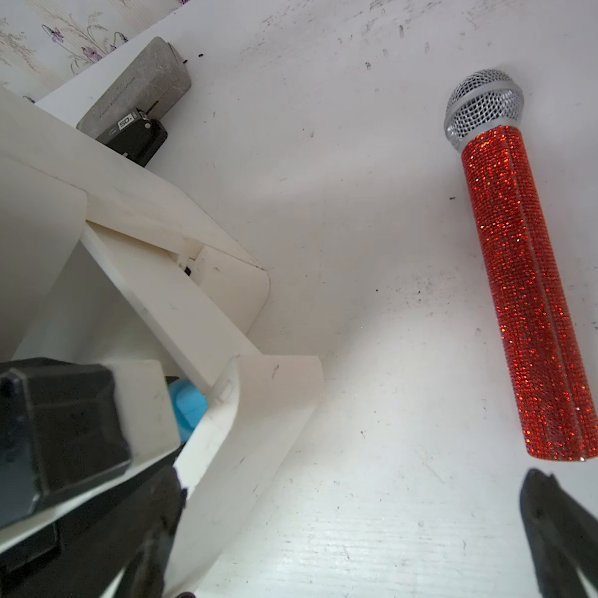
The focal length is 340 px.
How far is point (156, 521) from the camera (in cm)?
8.4
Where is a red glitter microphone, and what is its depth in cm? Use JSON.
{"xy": [483, 113], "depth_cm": 21.6}
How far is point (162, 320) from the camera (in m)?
0.151
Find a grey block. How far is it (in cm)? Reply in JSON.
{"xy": [151, 83], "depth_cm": 39.2}
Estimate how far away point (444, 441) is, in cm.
23.1
